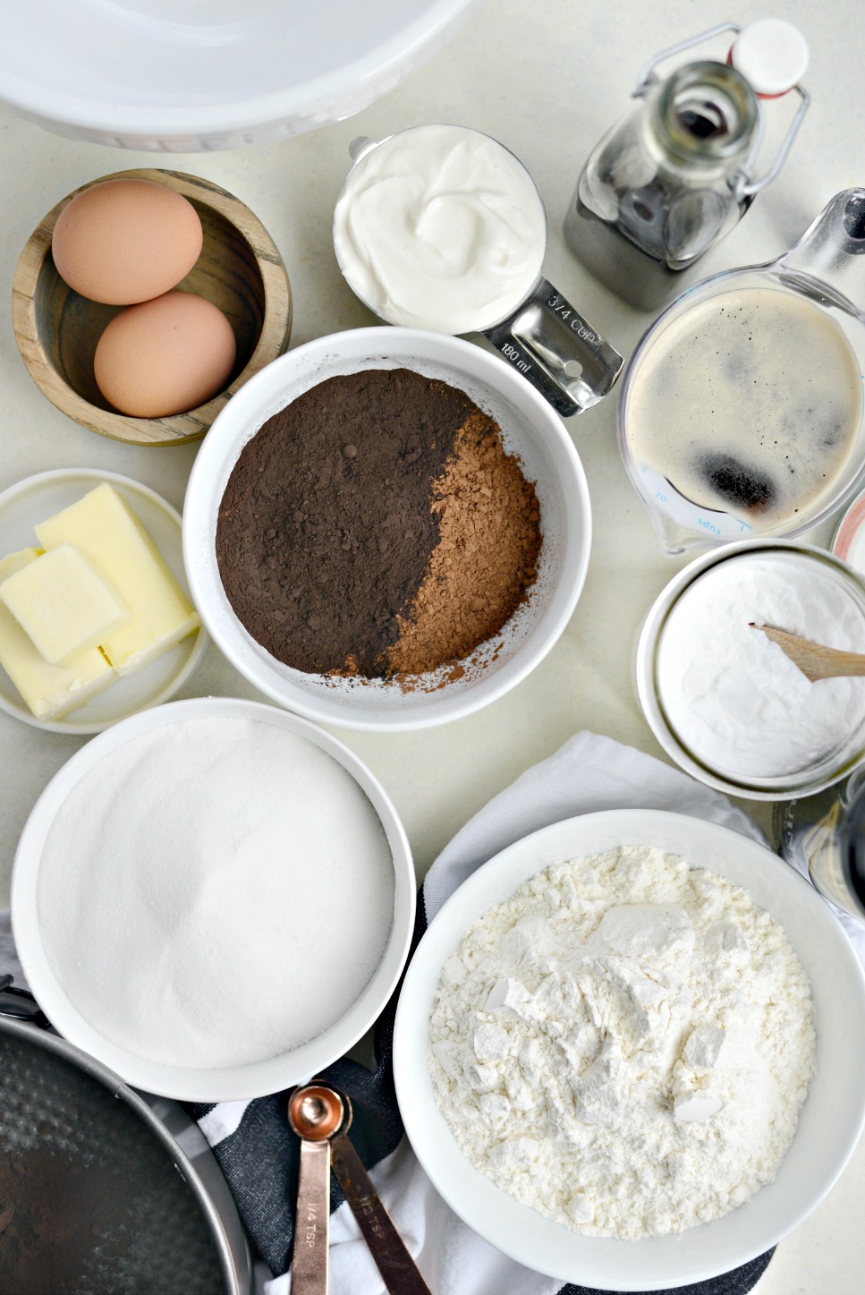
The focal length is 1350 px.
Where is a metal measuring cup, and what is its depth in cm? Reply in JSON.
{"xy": [534, 329], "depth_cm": 52.8}
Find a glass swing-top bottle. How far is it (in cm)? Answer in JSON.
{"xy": [684, 161], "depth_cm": 46.6}
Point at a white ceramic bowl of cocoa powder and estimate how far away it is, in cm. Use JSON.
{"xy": [518, 440], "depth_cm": 53.5}
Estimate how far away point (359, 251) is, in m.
0.512
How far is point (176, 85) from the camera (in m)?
0.358
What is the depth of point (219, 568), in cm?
51.8
